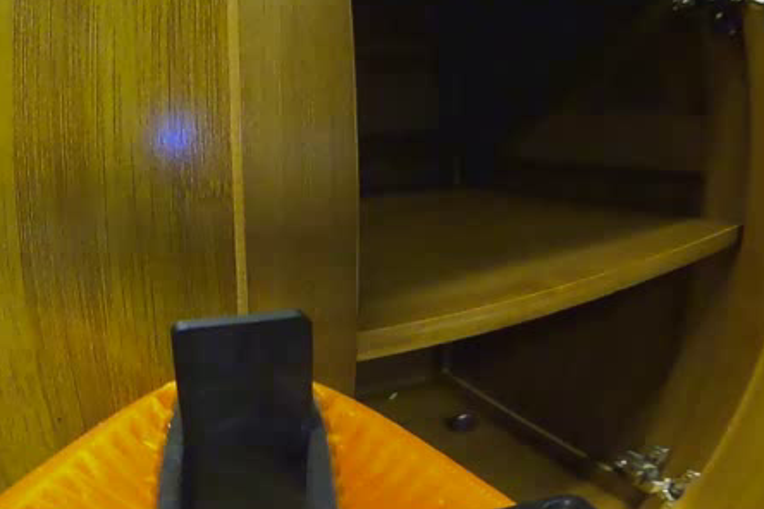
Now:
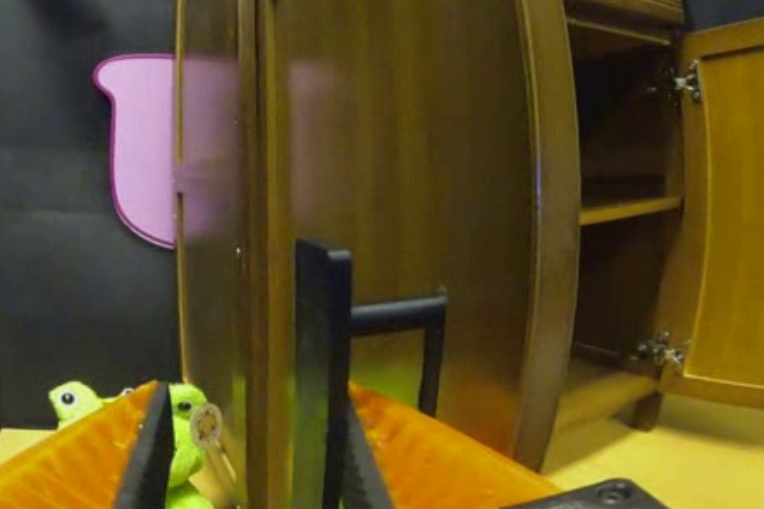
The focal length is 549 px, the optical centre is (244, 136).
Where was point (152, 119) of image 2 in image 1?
hidden
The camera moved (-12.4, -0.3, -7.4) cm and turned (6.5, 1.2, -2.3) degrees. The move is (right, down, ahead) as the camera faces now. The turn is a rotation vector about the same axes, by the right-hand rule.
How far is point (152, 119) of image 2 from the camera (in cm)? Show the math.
Match in image 1: hidden, so can't triangulate
Estimated depth ≈ 62.2 cm
